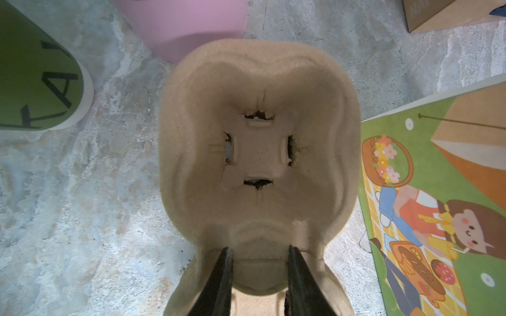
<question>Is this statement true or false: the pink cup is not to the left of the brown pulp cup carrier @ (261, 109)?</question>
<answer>false</answer>
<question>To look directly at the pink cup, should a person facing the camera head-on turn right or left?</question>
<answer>right</answer>
